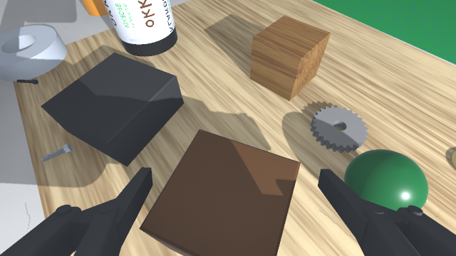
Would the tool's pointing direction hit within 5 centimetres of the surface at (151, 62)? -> Nope
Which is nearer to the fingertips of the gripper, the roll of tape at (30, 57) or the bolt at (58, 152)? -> The bolt
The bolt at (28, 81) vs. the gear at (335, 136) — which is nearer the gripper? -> The gear
